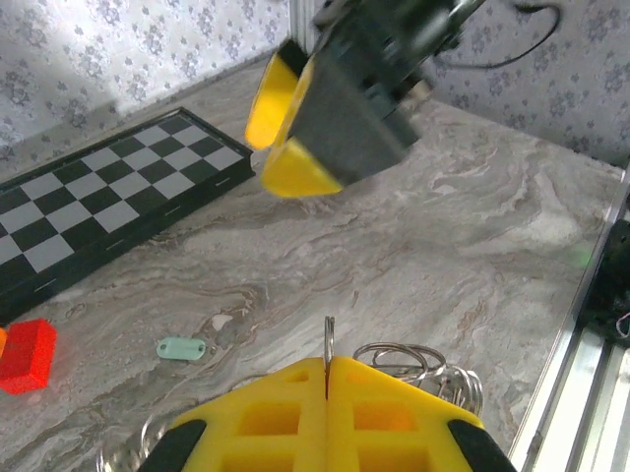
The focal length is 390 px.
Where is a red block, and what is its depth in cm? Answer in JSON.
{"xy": [30, 348], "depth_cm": 35.4}
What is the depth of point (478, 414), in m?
0.352
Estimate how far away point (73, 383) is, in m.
0.363
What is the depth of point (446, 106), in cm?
72.2
